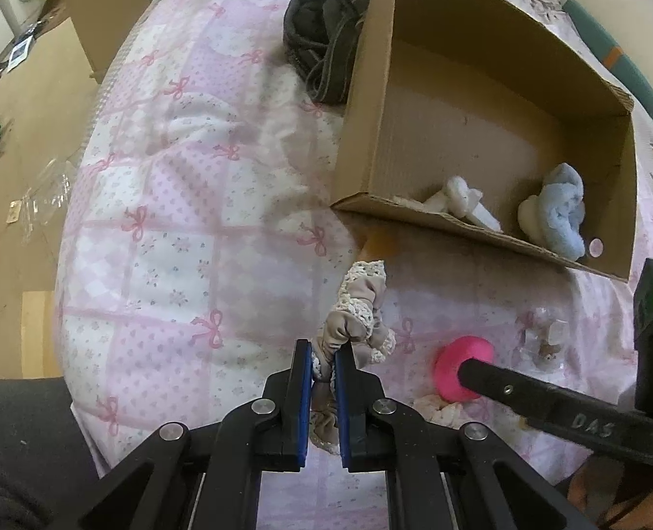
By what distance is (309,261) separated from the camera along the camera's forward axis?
0.623 feet

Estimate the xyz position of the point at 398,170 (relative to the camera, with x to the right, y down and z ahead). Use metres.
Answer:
(0.057, -0.075, 0.226)

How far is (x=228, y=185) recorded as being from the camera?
18.9 cm

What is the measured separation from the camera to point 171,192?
7.18 inches

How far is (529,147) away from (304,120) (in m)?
0.231

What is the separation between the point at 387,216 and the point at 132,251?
172mm

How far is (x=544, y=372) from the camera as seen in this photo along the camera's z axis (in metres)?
0.213

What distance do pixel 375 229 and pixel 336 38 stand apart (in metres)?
0.179

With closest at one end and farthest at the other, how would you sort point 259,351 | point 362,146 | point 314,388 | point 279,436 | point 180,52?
point 279,436 < point 314,388 < point 362,146 < point 259,351 < point 180,52

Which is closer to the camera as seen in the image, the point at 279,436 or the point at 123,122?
the point at 279,436

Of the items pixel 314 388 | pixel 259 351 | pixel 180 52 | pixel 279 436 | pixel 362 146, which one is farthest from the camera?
pixel 180 52

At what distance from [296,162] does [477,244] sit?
0.159m

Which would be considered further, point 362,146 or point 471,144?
point 471,144

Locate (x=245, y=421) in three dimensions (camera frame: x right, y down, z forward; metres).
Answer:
(-0.021, 0.041, 0.068)

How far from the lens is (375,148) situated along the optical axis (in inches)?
4.90

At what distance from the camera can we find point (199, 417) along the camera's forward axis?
0.141 meters

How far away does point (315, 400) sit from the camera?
10.6 cm

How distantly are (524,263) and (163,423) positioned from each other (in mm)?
302

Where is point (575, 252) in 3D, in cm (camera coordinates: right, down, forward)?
(22.8, -1.3, 20.4)

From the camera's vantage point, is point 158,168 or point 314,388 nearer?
point 314,388

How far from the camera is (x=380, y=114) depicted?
0.121 meters

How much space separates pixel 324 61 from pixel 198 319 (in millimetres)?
231

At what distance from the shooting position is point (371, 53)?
146 mm
